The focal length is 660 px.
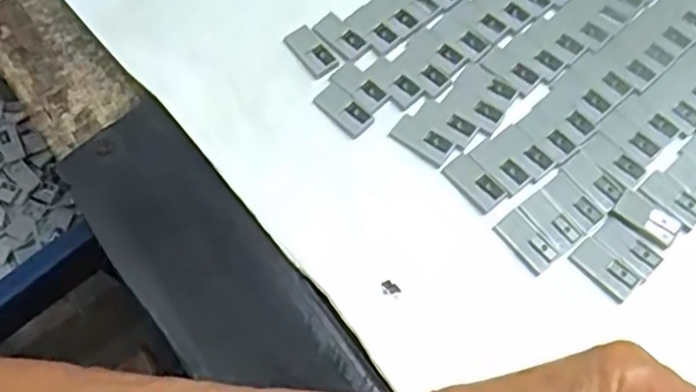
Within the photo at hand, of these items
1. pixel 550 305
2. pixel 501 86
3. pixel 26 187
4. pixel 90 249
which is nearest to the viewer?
pixel 550 305

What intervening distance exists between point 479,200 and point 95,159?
170 millimetres

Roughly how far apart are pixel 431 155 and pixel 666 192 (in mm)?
102

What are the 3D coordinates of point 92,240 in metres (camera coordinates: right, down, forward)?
(-0.154, 0.027, 0.399)

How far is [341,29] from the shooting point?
0.32 m

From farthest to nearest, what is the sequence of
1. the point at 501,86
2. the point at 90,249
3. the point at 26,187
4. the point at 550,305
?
the point at 26,187 > the point at 90,249 > the point at 501,86 > the point at 550,305

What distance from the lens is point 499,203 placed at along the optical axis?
0.29 metres

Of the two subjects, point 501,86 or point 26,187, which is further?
point 26,187

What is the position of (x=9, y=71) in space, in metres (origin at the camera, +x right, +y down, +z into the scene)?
(-0.166, -0.061, 0.324)

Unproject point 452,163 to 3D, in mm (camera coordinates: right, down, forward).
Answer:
(46, -14, 294)

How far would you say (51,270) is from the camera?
396 millimetres

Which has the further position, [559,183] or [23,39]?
[23,39]

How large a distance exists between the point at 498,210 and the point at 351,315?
0.08m

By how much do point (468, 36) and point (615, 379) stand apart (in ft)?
0.59

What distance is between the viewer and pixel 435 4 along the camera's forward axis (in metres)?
0.32

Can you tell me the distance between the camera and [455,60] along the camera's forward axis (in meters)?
0.31

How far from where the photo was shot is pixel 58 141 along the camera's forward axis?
31.0cm

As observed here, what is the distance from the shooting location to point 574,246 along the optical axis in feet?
0.92

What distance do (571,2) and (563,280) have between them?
0.455 ft

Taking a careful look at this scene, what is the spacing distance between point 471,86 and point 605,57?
65 mm

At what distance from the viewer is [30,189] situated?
47.2 centimetres

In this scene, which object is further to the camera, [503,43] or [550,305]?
[503,43]

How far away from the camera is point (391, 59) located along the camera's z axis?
1.033ft
